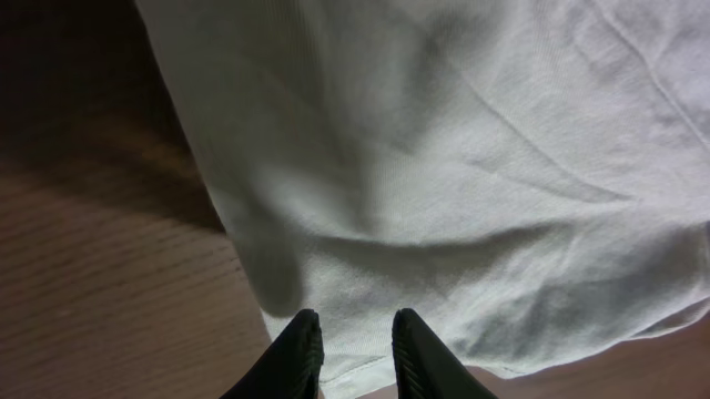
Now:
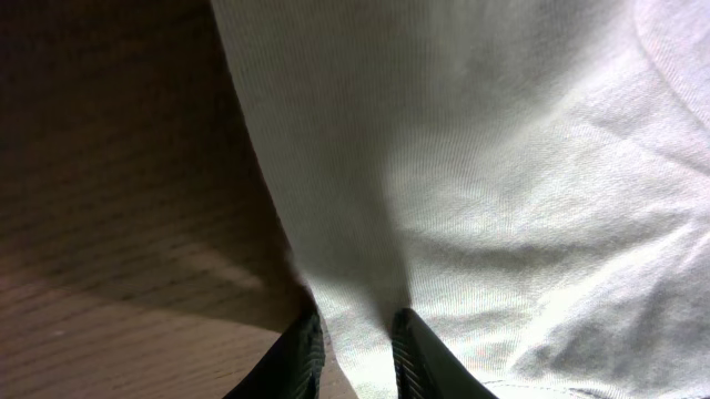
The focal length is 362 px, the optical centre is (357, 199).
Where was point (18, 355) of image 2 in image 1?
[32, 331]
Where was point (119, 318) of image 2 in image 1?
[115, 300]
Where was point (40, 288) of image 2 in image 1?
[51, 277]
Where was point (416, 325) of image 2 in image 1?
on the gripper
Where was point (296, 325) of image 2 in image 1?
on the gripper
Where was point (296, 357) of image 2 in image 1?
on the gripper
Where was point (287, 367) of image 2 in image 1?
on the gripper
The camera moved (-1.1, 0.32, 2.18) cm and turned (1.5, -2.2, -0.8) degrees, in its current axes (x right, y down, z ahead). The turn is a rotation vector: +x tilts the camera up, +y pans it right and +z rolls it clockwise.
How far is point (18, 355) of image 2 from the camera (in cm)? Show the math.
Same point in image 1: (32, 331)
Lens distortion: small
Corrected for the turn = (32, 331) rotated by (-1.5, 2.2, 0.8) degrees = (52, 333)
Parallax in x = 52 - 18 = 34 px
Pixels from centre = 52 - 357 = -305 px
Depth = (focal length × move right - pixels from centre × move ahead) / parallax = (362 × (-1.1) - (-305) × 2.18) / 34 = (-398.2 - (-664.9)) / 34 = 266.7 / 34 = 7.8 cm
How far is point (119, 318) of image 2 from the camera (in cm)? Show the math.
Same point in image 1: (115, 300)
Lens distortion: small
Corrected for the turn = (115, 300) rotated by (-1.5, 2.2, 0.8) degrees = (132, 304)
Parallax in y = 304 - 318 = -14 px
Pixels from centre = 304 - 199 = 105 px
Depth = (focal length × move down - pixels from centre × move ahead) / parallax = (362 × 0.32 - 105 × 2.18) / (-14) = (115.84 - 228.9) / (-14) = -113.06 / (-14) = 8.1 cm
